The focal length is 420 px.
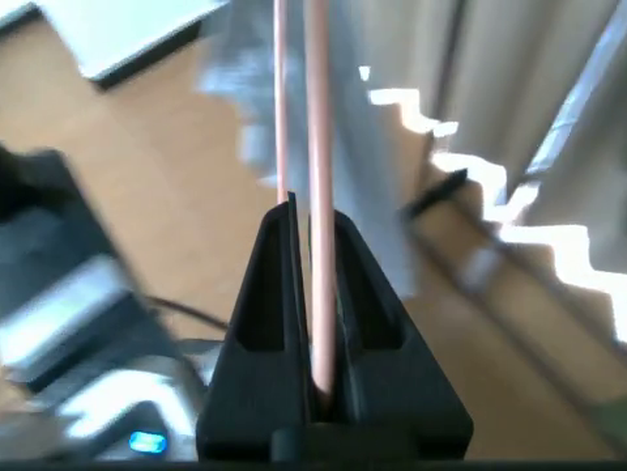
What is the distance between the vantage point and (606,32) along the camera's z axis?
696mm

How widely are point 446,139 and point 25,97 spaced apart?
181.6 centimetres

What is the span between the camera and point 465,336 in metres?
1.091

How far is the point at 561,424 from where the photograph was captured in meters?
0.978

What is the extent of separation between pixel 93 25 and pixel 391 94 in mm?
1204

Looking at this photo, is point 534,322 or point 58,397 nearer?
point 58,397

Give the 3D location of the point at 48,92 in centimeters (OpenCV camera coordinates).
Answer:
(-118.9, -64.5, 179.9)

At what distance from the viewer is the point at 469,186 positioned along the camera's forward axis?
49.85 inches

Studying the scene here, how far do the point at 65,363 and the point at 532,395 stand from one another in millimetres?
994

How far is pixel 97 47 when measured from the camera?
167.0 cm

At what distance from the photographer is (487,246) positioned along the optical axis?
1.182 metres

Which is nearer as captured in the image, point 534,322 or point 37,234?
point 37,234

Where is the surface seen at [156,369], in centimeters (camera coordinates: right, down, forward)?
(-15.3, 13.1, 40.0)

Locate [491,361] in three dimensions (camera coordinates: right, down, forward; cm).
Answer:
(42.6, 30.4, 105.6)

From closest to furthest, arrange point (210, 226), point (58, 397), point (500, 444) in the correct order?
point (58, 397)
point (500, 444)
point (210, 226)

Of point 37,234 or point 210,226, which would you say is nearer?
point 37,234

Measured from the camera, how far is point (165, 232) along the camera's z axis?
4.510ft

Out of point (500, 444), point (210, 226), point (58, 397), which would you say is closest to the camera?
point (58, 397)

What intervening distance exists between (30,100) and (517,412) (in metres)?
2.170

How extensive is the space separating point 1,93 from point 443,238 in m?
2.056

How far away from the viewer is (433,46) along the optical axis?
108.5cm

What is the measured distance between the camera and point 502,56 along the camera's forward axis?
0.928 meters

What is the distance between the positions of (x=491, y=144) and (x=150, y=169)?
1.113 m
